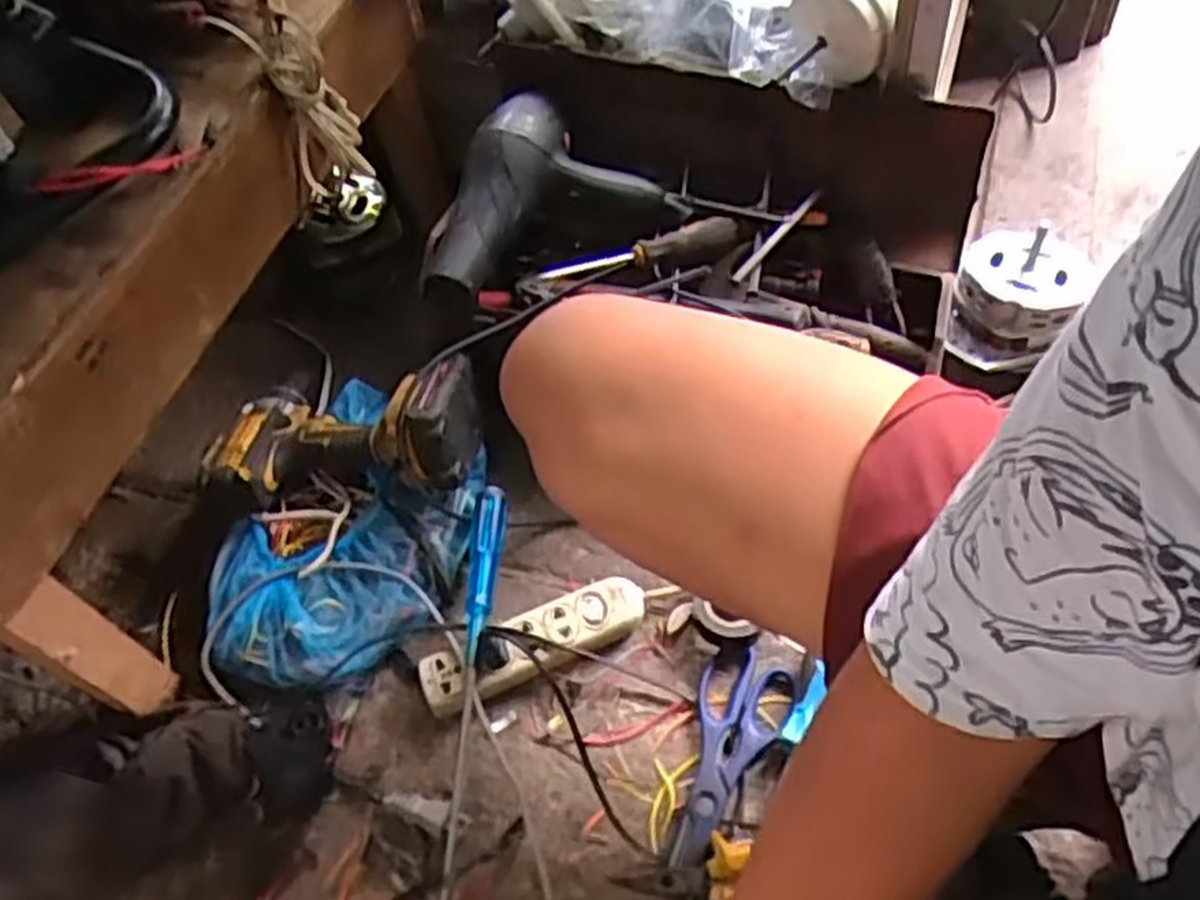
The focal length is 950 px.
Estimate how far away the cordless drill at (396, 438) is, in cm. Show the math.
Edges: (203, 475), (480, 413)
Actual size ≈ 24.2 cm
Size in the image = √((480 − 203)² + (475 − 413)²) = 284 px
Depth = focal length × actual size ÷ size in the image = 950 × 24.2 ÷ 284 = 81.0 cm
